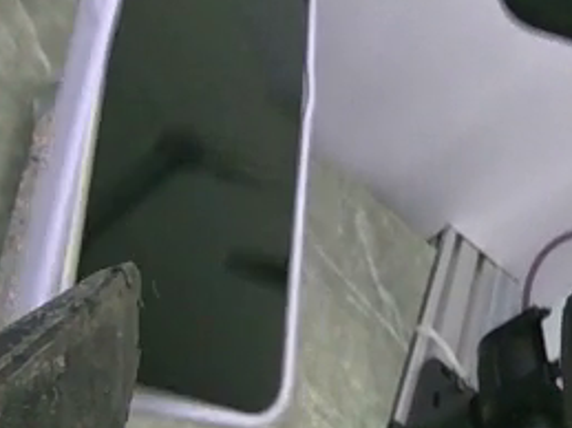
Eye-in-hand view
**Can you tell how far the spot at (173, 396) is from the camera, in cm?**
The depth is 21.3 cm.

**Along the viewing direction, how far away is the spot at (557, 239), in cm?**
Depth: 90.1 cm.

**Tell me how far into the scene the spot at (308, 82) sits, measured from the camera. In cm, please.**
Roughly 26.9 cm.

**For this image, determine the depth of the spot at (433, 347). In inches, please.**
It's 31.1 in away.

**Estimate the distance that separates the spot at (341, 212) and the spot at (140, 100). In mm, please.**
They're about 620 mm apart.

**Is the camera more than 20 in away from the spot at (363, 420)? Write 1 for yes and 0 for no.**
1

